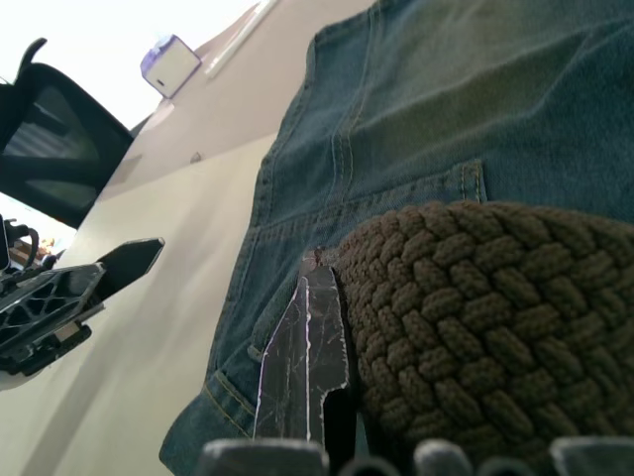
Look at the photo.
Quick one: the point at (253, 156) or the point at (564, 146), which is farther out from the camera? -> point at (253, 156)
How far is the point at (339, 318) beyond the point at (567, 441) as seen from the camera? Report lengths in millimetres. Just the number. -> 23
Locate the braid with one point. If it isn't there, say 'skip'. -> (475, 328)
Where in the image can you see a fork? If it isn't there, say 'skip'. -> skip
